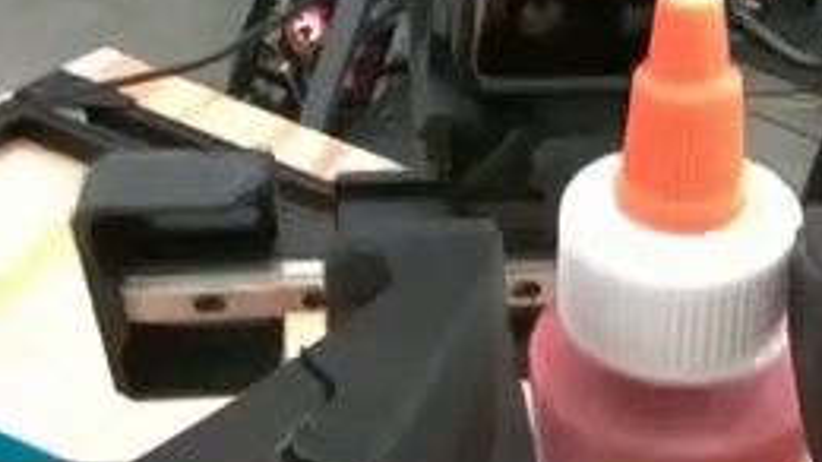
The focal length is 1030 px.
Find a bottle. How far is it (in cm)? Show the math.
Pixel: (662, 365)
Opposite edges: (543, 324), (783, 318)
Span in the image = √((783 - 543)² + (324 - 318)²) = 240 px
Actual span ≈ 2.6 cm
Distance = focal length × actual span / span in the image = 1030 × 2.6 / 240 = 11.2 cm
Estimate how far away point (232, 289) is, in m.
0.18
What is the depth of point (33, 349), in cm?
50.9
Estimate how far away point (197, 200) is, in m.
0.17
